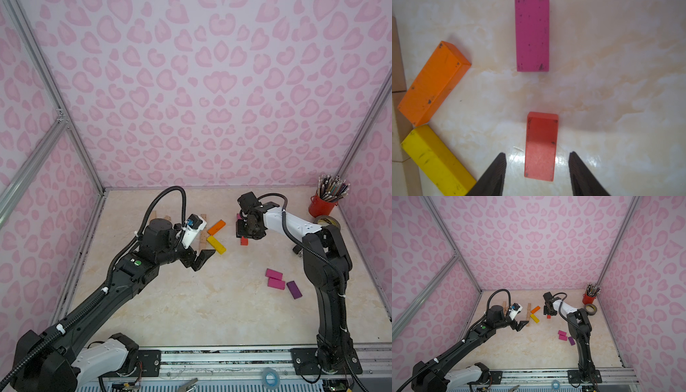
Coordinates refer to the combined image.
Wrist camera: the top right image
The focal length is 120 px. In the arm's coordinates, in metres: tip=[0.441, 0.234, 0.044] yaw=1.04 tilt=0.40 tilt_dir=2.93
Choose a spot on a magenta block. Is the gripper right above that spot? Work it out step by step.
Magenta block: pixel (532, 31)
Where the gripper would land: (539, 141)
Gap right in the image ≈ -0.005 m
Gap up in the image ≈ 0.099 m
Image right, in the arm's axes = (cos(yaw), sin(yaw)) = (cos(1.04), sin(1.04)) = (0.506, 0.862)
Image up, in the arm's axes = (-sin(yaw), cos(yaw)) = (-0.862, 0.506)
Move = gap right * image right + gap up * image up = -0.005 * (0.506, 0.862) + 0.099 * (-0.862, 0.506) = (-0.088, 0.046) m
Target = tip + move = (0.441, 0.234) + (-0.088, 0.046) = (0.353, 0.280) m
Length of the move = sqrt((-0.088)^2 + 0.046^2) = 0.099 m
Lined up (within 0.02 m)? 0.099 >= 0.02, so no
